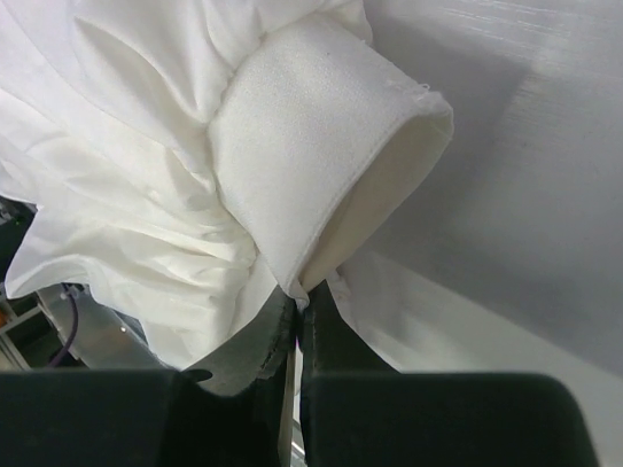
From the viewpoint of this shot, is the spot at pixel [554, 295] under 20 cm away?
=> yes
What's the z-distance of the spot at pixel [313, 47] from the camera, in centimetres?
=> Seen from the camera, the spot at pixel [313, 47] lies at a depth of 10.3 cm.
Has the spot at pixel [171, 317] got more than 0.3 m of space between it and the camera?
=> no
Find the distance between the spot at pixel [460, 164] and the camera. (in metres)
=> From where the picture was taken, the spot at pixel [460, 164] is about 0.118 m away.
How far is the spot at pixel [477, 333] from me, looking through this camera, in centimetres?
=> The spot at pixel [477, 333] is at a depth of 14.4 cm.
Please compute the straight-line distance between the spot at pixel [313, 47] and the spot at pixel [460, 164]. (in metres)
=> The Euclidean distance from the spot at pixel [313, 47] to the spot at pixel [460, 164] measures 0.048 m.
